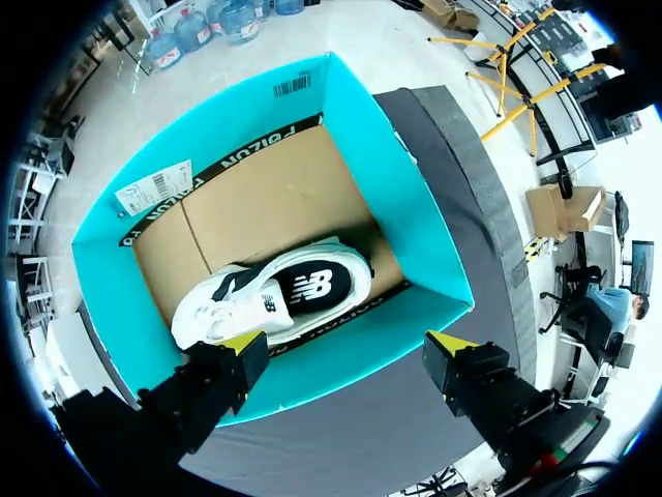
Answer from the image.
Measured from the camera, the white shoe at (274, 295) is 21 cm away.
The image puts the teal shoebox at (414, 238) at a depth of 22 cm.
Given the point at (189, 214) and the point at (429, 196), the farther one from the lens is the point at (189, 214).
